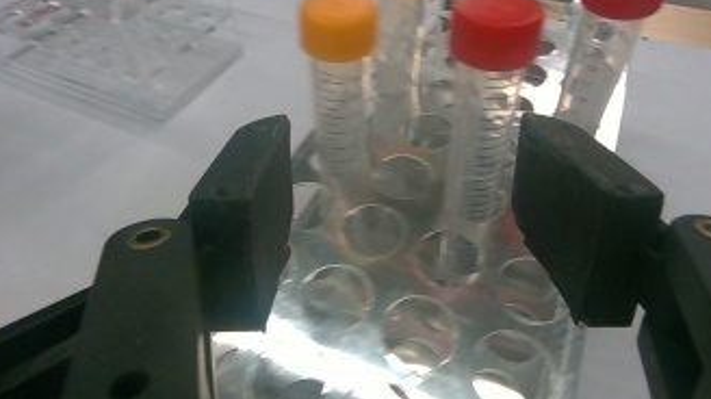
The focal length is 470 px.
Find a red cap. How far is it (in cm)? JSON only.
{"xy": [497, 14], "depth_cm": 10.3}
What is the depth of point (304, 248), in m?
0.14
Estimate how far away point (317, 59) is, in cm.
12.4
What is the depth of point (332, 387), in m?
0.11
